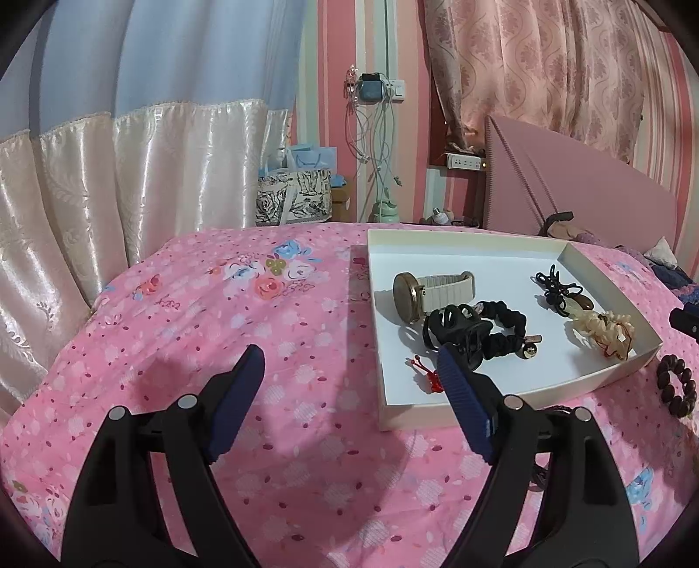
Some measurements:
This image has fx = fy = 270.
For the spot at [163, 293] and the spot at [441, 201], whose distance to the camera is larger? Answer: spot at [441, 201]
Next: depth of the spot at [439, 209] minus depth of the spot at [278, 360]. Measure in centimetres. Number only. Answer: 88.7
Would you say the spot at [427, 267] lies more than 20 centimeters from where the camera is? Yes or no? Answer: yes
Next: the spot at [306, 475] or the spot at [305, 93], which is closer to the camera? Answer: spot at [306, 475]
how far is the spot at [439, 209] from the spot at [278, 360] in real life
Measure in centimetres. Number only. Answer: 105.2
